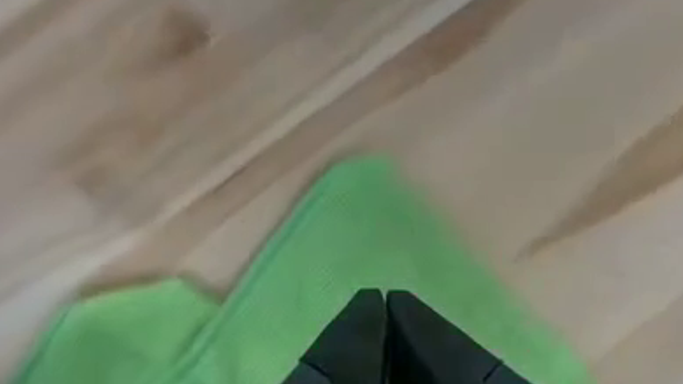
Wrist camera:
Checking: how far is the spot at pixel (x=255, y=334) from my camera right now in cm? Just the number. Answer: 21.4
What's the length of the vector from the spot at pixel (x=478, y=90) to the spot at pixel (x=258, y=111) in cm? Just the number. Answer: 8.9
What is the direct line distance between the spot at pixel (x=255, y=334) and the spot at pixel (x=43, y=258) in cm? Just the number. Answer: 8.5
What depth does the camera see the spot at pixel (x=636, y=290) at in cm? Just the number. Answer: 26.9
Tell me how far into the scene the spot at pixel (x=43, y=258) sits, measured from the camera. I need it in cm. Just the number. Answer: 21.2
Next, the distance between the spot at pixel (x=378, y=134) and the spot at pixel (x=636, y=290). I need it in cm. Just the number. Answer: 15.0
